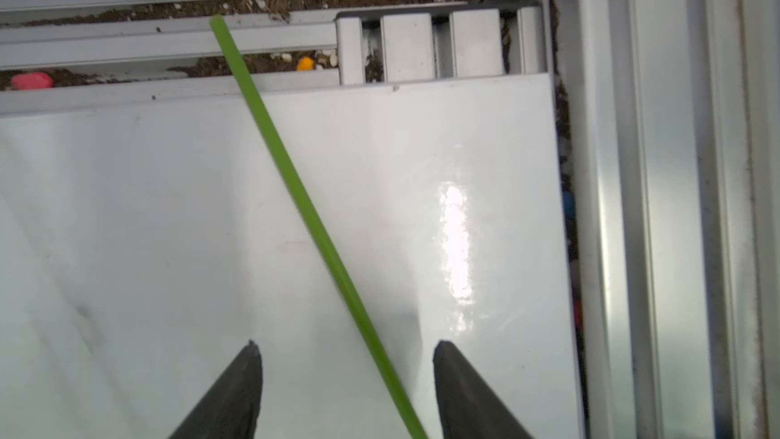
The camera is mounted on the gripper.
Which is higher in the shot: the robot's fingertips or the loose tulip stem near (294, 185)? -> the loose tulip stem near (294, 185)
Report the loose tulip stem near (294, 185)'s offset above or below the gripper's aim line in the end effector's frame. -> 1.6 inches up
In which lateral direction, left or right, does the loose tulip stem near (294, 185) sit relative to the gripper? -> left
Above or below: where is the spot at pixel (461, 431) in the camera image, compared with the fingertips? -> below
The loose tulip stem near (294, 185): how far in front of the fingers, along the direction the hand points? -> roughly 1.3 inches
